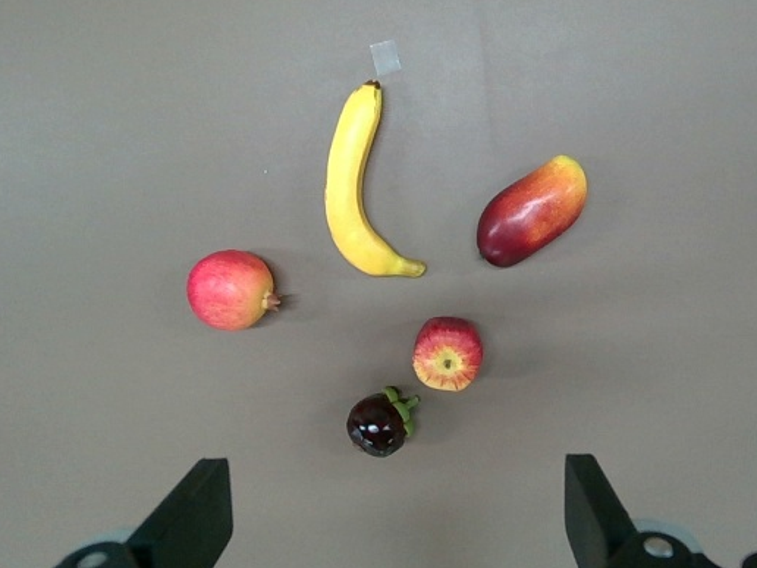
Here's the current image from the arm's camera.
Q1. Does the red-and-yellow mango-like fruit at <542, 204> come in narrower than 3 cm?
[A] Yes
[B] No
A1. B

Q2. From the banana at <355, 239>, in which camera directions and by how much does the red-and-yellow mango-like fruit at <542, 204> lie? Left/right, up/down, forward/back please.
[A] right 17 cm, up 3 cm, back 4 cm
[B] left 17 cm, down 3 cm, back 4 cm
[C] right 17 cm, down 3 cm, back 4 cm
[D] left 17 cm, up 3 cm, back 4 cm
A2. A

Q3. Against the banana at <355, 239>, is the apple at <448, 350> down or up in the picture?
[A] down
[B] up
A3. A

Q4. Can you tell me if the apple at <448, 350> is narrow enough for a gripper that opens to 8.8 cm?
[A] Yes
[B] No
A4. A

